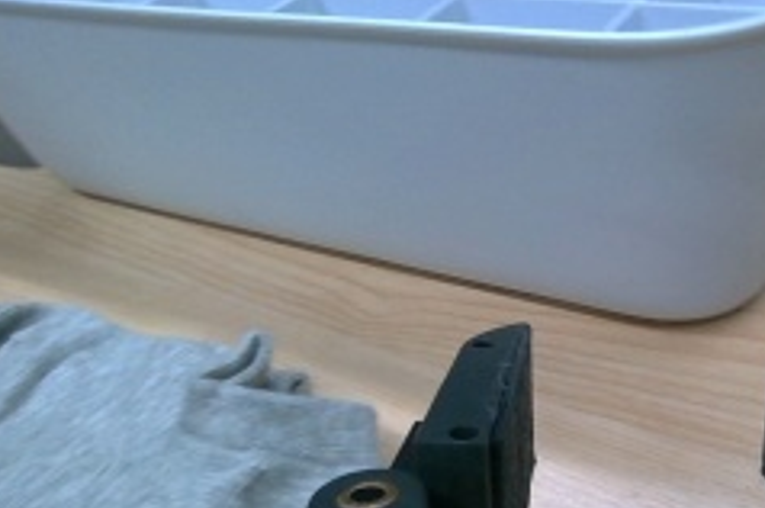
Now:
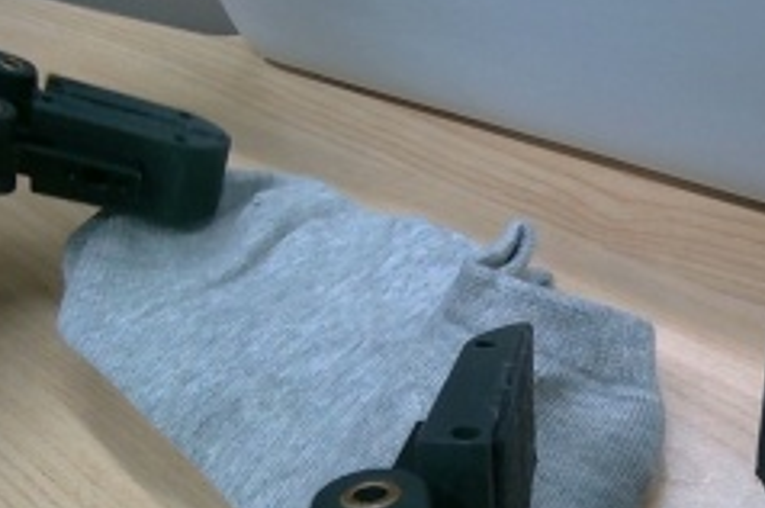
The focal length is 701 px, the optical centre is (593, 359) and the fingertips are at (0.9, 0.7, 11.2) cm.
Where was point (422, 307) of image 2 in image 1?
[172, 421]
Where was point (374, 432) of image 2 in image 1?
out of view
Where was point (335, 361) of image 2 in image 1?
[85, 486]
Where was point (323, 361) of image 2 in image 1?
[72, 488]
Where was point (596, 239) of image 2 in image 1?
[356, 335]
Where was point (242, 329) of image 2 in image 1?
out of view
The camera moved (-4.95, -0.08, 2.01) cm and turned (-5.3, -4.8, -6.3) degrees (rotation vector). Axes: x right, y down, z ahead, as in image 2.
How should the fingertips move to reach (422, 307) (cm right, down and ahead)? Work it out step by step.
Match in image 1: (172, 421)
Lens distortion: small
Without the rotation = (172, 421) rotated by (5.3, 4.8, 6.3) degrees = (248, 314)
Disparity in x = 248 - 422 = -174 px
Pixels from centre = 248 - 593 = -345 px
Depth = (focal length * move right - pixels from centre * move ahead) / disparity = (701 * (-4.95) - (-345) * 2.01) / (-174) = (-3469.95 - (-693.45)) / (-174) = -2776.5 / (-174) = 16.0 cm
Right of the camera = (x - centre x) * depth / focal length = (422 - 593) * 16.0 / 701 = -3.9 cm
Down from the camera = (y - centre y) * depth / focal length = (307 - 359) * 16.0 / 701 = -1.2 cm
From the fingertips = (right, down, depth) - fingertips = (-3.9, -1.2, 16.0) - (0.9, 0.7, 11.2) = (-4.8, -1.9, 4.8) cm
Would the fingertips close on that exact spot? no
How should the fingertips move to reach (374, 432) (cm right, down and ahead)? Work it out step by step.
Match in image 1: out of view, so can't triangulate
Depth by eye ~ 12.9 cm
Right of the camera = (x - centre x) * depth / focal length = (374 - 593) * 12.9 / 701 = -4.0 cm
Down from the camera = (y - centre y) * depth / focal length = (432 - 359) * 12.9 / 701 = 1.3 cm
From the fingertips = (right, down, depth) - fingertips = (-4.0, 1.3, 12.9) - (0.9, 0.7, 11.2) = (-4.9, 0.6, 1.7) cm
Would the fingertips close on that exact spot? maybe
